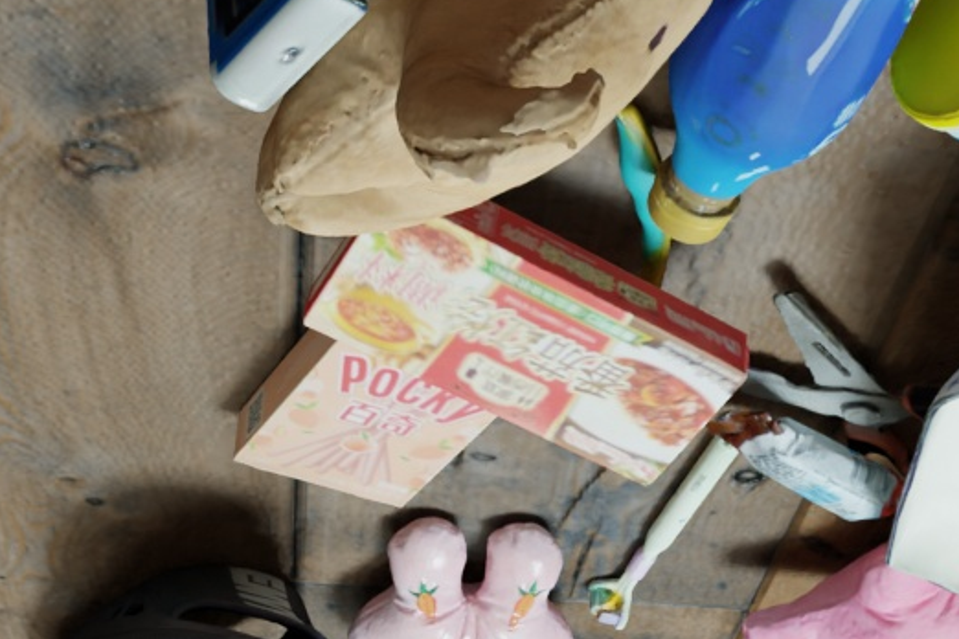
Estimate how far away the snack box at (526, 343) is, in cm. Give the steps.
Endpoints: (349, 240), (716, 413)
True size ≈ 15.2 cm
Size in the image = sqrt((716 - 349)^2 + (413 - 240)^2) = 406 px
Focal length ≈ 1690 px
Depth = focal length * true size / size in the image = 1690 * 15.2 / 406 = 63.3 cm
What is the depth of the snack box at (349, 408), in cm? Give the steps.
Endpoints: (260, 384), (460, 453)
True size ≈ 9.0 cm
Size in the image = sqrt((460 - 260)^2 + (453 - 384)^2) = 212 px
Depth = focal length * true size / size in the image = 1690 * 9.0 / 212 = 71.7 cm
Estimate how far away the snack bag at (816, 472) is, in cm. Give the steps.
Endpoints: (715, 420), (892, 505)
True size ≈ 8.7 cm
Size in the image = sqrt((892 - 715)^2 + (505 - 420)^2) = 196 px
Depth = focal length * true size / size in the image = 1690 * 8.7 / 196 = 75.0 cm
